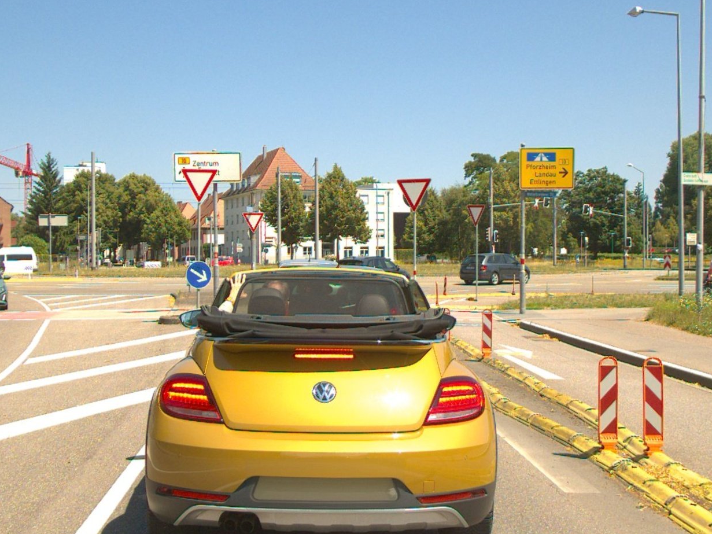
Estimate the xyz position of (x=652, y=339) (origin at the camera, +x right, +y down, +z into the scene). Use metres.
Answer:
(5.18, 1.21, 16.46)

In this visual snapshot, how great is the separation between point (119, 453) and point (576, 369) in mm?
7873

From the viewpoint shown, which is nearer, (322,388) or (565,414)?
(322,388)

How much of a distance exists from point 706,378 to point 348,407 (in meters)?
8.91

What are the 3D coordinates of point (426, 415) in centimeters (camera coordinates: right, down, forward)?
(33, 66, 439)

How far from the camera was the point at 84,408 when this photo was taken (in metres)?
9.45

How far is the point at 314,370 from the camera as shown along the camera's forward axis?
4.46 metres

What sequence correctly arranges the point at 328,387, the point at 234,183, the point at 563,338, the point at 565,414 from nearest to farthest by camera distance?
the point at 328,387
the point at 565,414
the point at 563,338
the point at 234,183

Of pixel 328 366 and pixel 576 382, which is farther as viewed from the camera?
pixel 576 382

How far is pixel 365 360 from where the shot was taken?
4539mm

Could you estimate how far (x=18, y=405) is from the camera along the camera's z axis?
32.3 feet

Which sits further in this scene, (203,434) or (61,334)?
(61,334)

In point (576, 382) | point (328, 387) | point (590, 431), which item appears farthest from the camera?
point (576, 382)

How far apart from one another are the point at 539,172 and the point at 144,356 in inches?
573

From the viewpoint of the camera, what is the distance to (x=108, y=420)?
871cm

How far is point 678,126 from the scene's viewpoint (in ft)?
109

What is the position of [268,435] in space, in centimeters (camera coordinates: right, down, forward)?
(-40, 74, 430)

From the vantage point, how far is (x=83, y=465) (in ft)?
22.5

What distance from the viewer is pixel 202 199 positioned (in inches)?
836

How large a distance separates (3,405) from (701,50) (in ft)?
56.2

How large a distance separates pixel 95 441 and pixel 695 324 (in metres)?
13.4

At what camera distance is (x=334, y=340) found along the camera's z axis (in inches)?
184

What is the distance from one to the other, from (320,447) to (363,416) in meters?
0.26
